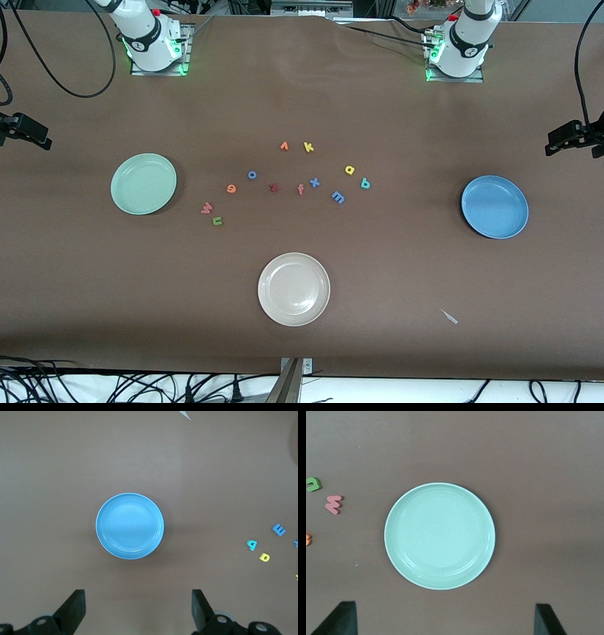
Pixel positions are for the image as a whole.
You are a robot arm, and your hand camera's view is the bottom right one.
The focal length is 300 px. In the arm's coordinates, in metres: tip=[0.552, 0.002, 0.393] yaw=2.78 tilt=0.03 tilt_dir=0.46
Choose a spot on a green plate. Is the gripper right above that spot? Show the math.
Green plate: at (440, 536)
Where the gripper would land: (464, 503)
Gap right in the image: about -0.044 m
Gap up in the image: about -0.061 m
Image right, in the arm's axes = (cos(yaw), sin(yaw)) = (cos(2.78), sin(2.78)) = (-0.935, 0.354)
Image up, in the arm's axes = (-sin(yaw), cos(yaw)) = (-0.354, -0.935)
Move = gap right * image right + gap up * image up = -0.044 * (-0.935, 0.354) + (-0.061) * (-0.354, -0.935) = (0.063, 0.041) m
New position = tip + move = (0.552, 0.002) + (0.063, 0.041) = (0.615, 0.043) m
Distance to move = sqrt(0.063^2 + 0.041^2) = 0.075 m
Lined up (within 0.02 m)? 0.075 >= 0.02, so no
